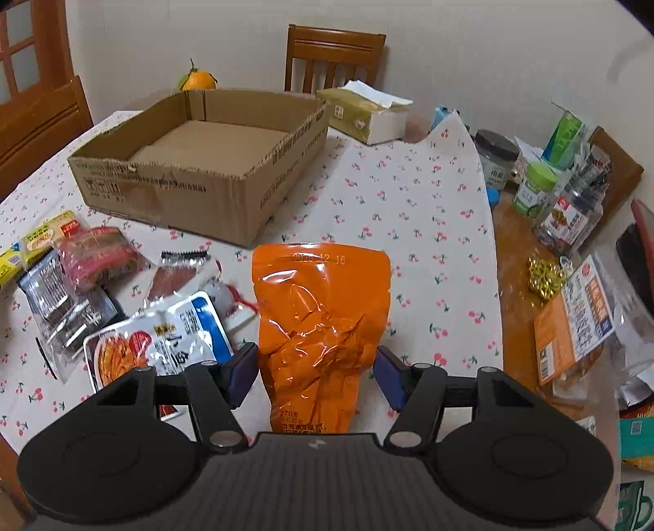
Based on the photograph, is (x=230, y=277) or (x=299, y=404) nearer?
(x=299, y=404)

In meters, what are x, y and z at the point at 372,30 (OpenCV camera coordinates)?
(0.221, -0.979, 0.881)

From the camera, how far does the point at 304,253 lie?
14.0cm

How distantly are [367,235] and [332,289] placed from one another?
7.10 inches

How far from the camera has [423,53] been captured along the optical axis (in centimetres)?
89.4

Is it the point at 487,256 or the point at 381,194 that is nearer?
the point at 487,256

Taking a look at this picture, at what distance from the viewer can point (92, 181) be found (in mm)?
264

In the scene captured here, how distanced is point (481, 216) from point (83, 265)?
0.415 meters

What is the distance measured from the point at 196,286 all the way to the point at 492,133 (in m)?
0.447

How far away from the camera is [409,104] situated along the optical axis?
431mm

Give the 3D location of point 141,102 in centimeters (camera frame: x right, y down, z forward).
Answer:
(-44.0, -44.8, 57.5)

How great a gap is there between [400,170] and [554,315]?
281 mm

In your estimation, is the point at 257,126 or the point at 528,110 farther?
the point at 528,110

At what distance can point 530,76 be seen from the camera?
2.560 ft

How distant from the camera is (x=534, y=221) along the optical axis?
1.149ft

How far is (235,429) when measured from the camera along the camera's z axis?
60 mm

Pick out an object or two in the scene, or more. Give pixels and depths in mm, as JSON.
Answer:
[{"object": "open cardboard box", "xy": [163, 191], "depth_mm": 247}, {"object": "crinkled orange pouch", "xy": [322, 310], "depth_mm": 134}, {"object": "white-and-blue fish snack", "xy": [163, 347], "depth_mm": 188}, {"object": "tissue box", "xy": [363, 116], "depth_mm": 405}]

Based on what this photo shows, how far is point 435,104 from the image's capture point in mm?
1046
